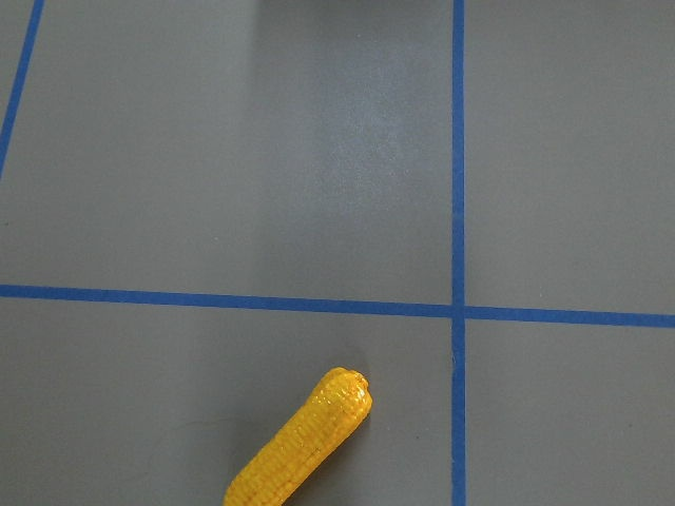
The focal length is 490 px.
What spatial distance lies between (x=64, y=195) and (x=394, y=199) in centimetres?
28.1

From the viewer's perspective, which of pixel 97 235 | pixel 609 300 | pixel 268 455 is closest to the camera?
pixel 268 455

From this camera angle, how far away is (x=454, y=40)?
1.433ft

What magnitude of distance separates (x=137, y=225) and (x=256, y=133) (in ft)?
0.42

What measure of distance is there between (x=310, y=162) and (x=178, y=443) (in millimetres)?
245

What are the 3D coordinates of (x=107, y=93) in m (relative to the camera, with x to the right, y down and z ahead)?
(-0.207, -0.142, 0.437)

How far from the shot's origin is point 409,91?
0.43 m

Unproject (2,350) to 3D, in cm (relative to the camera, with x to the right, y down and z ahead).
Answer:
(-26.8, 7.9, 38.7)

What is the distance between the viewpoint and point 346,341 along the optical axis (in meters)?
0.38

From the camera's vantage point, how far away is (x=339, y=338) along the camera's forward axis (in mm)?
380

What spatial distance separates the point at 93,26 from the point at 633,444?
57.6 cm

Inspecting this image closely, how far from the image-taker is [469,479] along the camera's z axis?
0.35 metres

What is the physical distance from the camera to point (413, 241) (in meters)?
0.40

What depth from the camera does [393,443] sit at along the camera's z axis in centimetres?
36.1

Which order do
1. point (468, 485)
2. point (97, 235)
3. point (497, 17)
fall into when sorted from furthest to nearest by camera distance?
point (497, 17), point (97, 235), point (468, 485)

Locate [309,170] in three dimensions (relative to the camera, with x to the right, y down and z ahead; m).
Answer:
(-0.024, -0.069, 0.413)

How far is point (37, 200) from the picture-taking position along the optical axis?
0.41 m

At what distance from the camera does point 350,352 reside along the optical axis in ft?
1.24

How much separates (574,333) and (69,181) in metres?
0.43

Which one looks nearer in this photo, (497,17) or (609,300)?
(609,300)

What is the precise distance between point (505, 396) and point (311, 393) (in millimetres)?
147

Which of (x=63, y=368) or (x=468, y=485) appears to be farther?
(x=63, y=368)

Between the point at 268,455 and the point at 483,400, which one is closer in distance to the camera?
the point at 268,455
